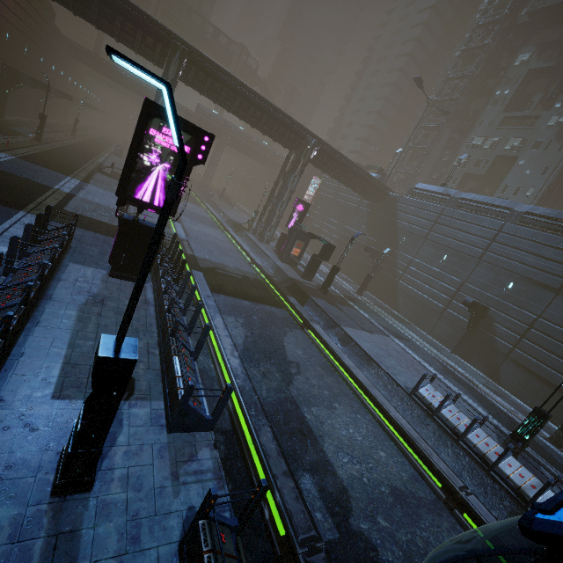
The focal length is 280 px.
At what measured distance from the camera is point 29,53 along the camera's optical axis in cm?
3164

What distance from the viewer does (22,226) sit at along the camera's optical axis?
35.0ft

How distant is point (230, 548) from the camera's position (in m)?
4.13

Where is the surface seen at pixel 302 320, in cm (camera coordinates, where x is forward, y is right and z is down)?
(1762, 129, 245)

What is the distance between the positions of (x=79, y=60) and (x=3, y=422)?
60.7 m

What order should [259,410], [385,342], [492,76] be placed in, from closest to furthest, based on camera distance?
[259,410]
[385,342]
[492,76]

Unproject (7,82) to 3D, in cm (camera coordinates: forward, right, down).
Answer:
(2680, -2609, -1897)

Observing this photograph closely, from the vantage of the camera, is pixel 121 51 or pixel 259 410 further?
pixel 121 51

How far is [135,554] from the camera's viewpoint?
392 centimetres

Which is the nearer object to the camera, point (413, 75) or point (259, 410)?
point (259, 410)

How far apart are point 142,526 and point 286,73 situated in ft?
319

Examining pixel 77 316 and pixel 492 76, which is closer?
pixel 77 316

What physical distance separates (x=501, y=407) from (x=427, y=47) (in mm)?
73922

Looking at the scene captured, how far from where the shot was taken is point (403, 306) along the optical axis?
1200 inches

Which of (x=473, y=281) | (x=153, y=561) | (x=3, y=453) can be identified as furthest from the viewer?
(x=473, y=281)

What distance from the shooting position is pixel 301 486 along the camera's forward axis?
24.1 feet

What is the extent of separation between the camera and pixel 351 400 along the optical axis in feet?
40.3

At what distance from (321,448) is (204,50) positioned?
7959 cm

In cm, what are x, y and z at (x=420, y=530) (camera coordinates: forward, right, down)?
(784, 388, 692)

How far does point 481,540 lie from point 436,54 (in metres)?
84.4

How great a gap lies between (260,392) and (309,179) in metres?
47.9

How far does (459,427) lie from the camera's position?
37.2 ft

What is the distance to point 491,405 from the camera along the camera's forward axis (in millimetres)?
16891
